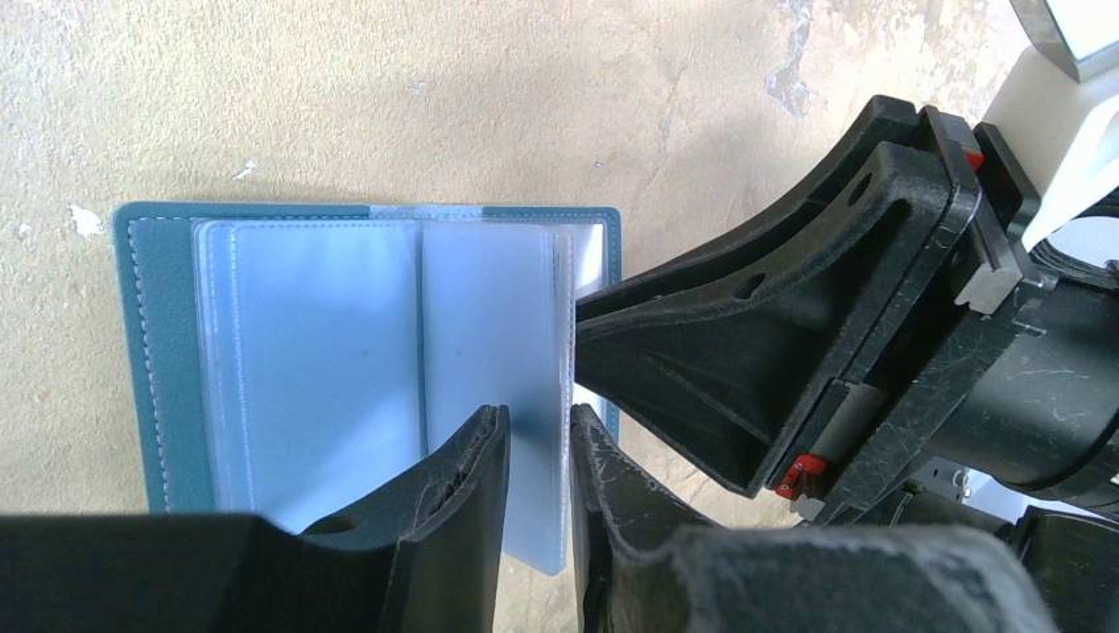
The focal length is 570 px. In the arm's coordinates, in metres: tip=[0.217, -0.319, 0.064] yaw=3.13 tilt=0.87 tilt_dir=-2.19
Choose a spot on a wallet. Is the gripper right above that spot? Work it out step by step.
Wallet: at (335, 323)
Spot straight below the gripper: (538, 417)
Offset right in the image: about -0.042 m
Offset up in the image: about 0.024 m
Image right, in the arm's axes = (cos(yaw), sin(yaw)) = (cos(3.13), sin(3.13)) = (-1.000, 0.012)
Image up, in the arm's axes = (-sin(yaw), cos(yaw)) = (-0.012, -1.000)
Move = offset right * image right + offset up * image up = -0.042 * (-1.000, 0.012) + 0.024 * (-0.012, -1.000) = (0.042, -0.025) m
Goal = tip + move = (0.217, -0.319) + (0.042, -0.025) = (0.259, -0.344) m
Length of the move = sqrt(0.042^2 + (-0.025)^2) = 0.049 m
Lined up (within 0.02 m)? 0.049 >= 0.02, so no
